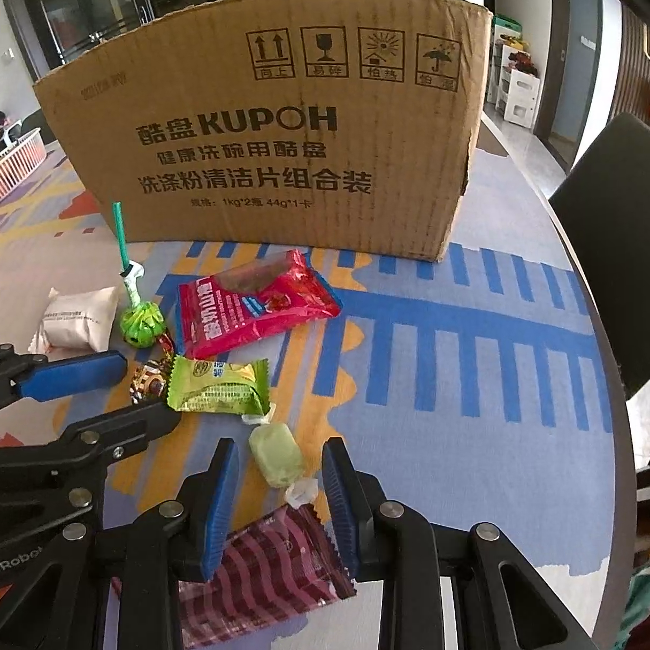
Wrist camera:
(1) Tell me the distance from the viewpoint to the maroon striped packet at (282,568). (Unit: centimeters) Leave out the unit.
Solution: 10.5
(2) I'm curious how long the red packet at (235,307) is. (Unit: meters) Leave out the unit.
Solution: 0.078
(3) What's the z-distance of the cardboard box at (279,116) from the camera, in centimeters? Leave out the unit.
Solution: 11.5
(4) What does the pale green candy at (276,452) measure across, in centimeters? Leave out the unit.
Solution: 1.7
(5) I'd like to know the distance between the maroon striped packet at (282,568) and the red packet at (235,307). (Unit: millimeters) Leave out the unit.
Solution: 116
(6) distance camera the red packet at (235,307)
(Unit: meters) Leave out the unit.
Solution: 0.156
